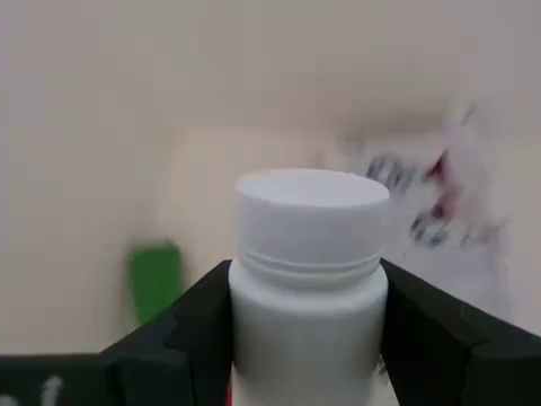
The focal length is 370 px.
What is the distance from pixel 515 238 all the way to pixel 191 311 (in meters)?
0.25

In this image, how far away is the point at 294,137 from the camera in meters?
0.30

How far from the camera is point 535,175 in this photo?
0.842 feet

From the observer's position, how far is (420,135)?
279mm

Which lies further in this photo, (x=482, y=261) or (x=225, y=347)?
(x=482, y=261)

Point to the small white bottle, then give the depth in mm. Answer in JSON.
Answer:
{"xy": [309, 281], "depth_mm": 76}

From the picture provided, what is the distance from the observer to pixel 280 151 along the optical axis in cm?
30.4

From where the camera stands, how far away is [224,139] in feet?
1.03

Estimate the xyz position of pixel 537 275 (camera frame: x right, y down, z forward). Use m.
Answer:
(0.174, 0.048, 0.239)

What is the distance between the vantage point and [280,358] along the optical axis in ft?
0.26

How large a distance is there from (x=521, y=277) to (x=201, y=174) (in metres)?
0.25

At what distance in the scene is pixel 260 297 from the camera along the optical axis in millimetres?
79

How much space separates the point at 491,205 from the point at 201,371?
255mm

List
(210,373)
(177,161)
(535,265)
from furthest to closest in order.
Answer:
(177,161)
(535,265)
(210,373)

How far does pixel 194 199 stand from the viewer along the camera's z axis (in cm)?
30.9

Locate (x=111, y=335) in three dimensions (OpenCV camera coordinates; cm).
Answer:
(-12.0, 10.0, 27.1)

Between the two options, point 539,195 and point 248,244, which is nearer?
point 248,244

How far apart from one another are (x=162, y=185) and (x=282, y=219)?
26.1 cm
